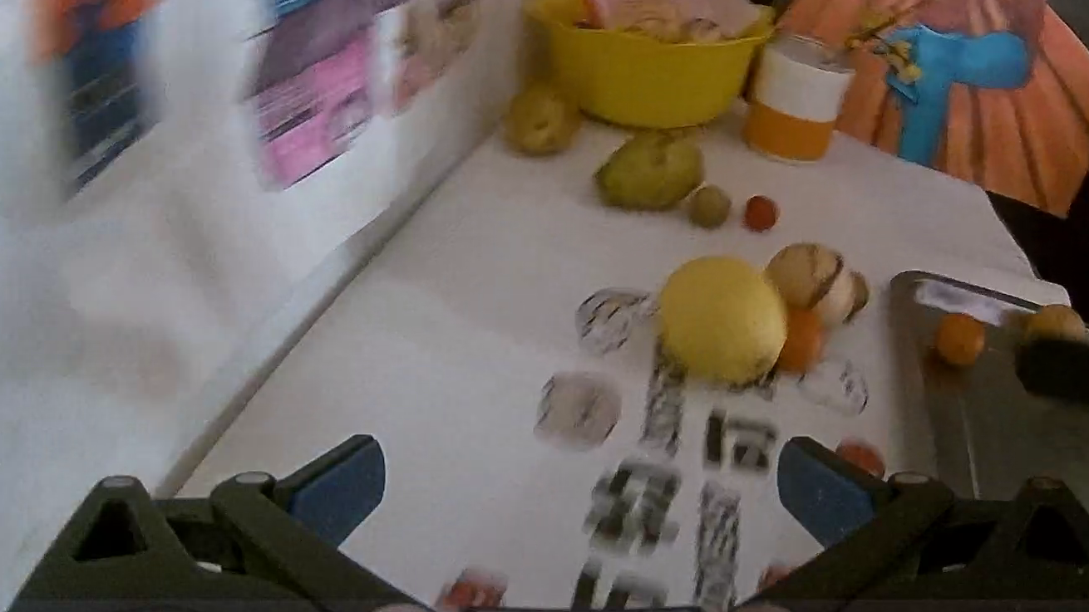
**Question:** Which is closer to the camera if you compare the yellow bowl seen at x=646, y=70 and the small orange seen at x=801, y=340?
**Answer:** The small orange, I think.

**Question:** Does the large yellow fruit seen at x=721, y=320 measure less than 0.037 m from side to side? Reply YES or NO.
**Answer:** NO.

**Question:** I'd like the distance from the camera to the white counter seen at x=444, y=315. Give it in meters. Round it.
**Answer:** It's 0.29 m away.

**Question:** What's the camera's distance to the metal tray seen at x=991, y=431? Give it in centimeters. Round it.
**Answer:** It's roughly 27 cm from the lens.

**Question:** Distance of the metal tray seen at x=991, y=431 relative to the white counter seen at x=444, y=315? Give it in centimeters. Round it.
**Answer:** 29 cm or so.

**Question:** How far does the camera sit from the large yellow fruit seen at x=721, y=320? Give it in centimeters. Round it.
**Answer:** 25 cm or so.

